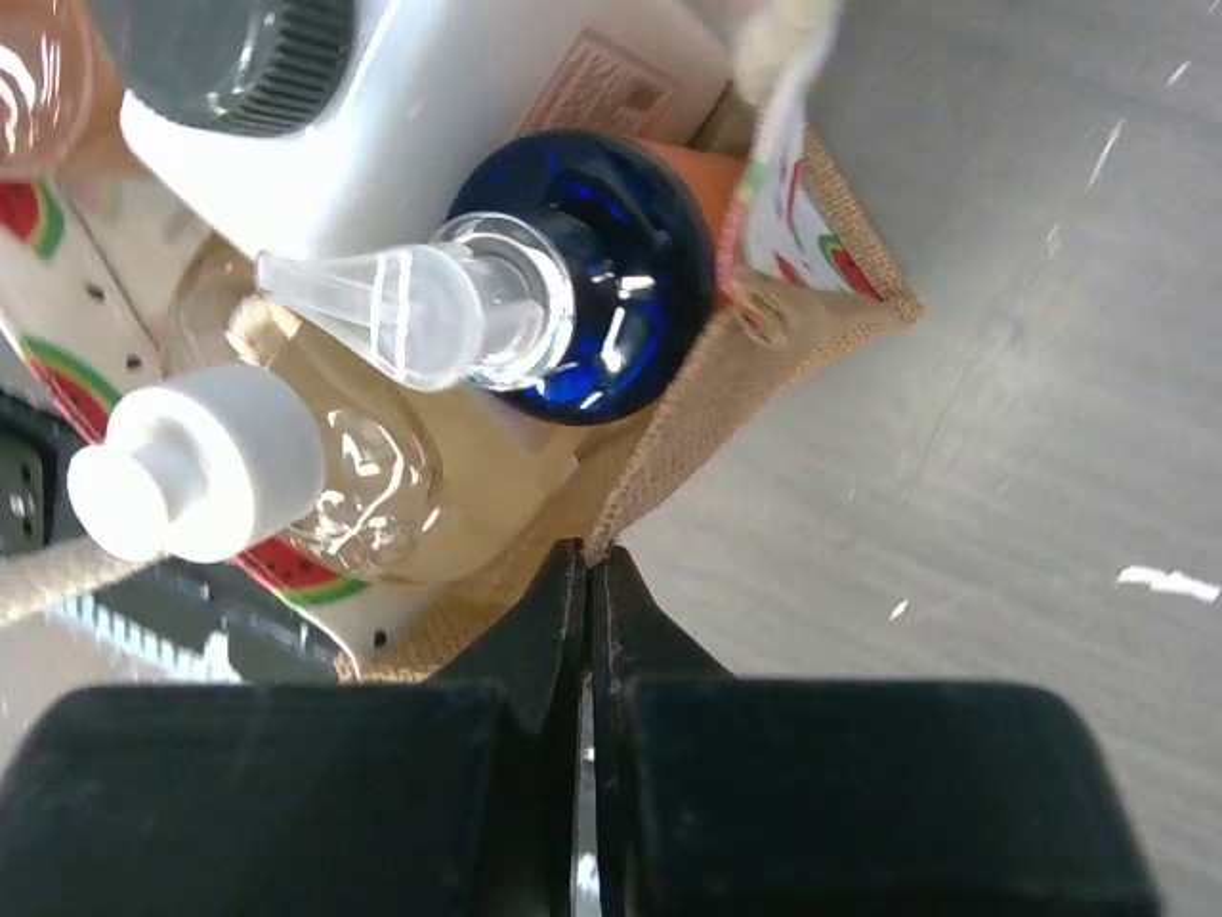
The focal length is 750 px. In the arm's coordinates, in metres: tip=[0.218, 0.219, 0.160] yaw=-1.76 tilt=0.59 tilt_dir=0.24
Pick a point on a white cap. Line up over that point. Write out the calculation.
White cap: at (191, 463)
Going straight down, the gripper lands at: (701, 386)
Gap right in the picture ≈ -0.048 m
Gap up in the picture ≈ 0.031 m, after correcting for the viewing angle (in raw pixels, the point is below the landing spot)
Picture right, in the arm's axes = (cos(yaw), sin(yaw)) = (cos(-1.76), sin(-1.76)) = (-0.188, -0.982)
Picture up, in the arm's axes = (-sin(yaw), cos(yaw)) = (0.982, -0.188)
Move = gap right · picture right + gap up · picture up = -0.048 · (-0.188, -0.982) + 0.031 · (0.982, -0.188) = (0.039, 0.041) m
Goal = tip + move = (0.218, 0.219) + (0.039, 0.041) = (0.257, 0.260) m
Distance to move = √(0.039² + 0.041²) = 0.057 m
Already lined up (within 0.02 m)? 0.057 ≥ 0.02, so no
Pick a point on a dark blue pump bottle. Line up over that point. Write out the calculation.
Dark blue pump bottle: at (596, 268)
Going straight down, the gripper lands at: (701, 386)
Gap right in the picture ≈ 0.002 m
Gap up in the picture ≈ 0.055 m
Picture right, in the arm's axes = (cos(yaw), sin(yaw)) = (cos(-1.76), sin(-1.76)) = (-0.188, -0.982)
Picture up, in the arm's axes = (-sin(yaw), cos(yaw)) = (0.982, -0.188)
Move = gap right · picture right + gap up · picture up = 0.002 · (-0.188, -0.982) + 0.055 · (0.982, -0.188) = (0.054, -0.012) m
Goal = tip + move = (0.218, 0.219) + (0.054, -0.012) = (0.272, 0.207) m
Distance to move = √(0.054² + (-0.012)²) = 0.055 m
Already lined up (within 0.02 m)? 0.055 ≥ 0.02, so no
